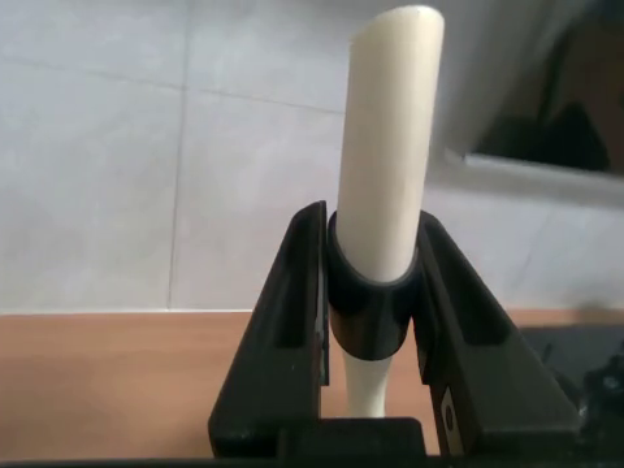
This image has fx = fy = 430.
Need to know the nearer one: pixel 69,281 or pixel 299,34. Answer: pixel 299,34
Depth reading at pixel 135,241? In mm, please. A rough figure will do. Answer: 738 millimetres
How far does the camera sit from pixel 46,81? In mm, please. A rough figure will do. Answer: 585 millimetres
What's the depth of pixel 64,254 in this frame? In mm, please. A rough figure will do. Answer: 714 millimetres
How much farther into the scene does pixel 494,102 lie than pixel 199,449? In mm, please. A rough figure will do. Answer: 188 millimetres
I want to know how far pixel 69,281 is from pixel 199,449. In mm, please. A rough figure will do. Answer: 390 millimetres
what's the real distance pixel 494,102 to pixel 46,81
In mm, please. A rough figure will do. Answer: 688 millimetres
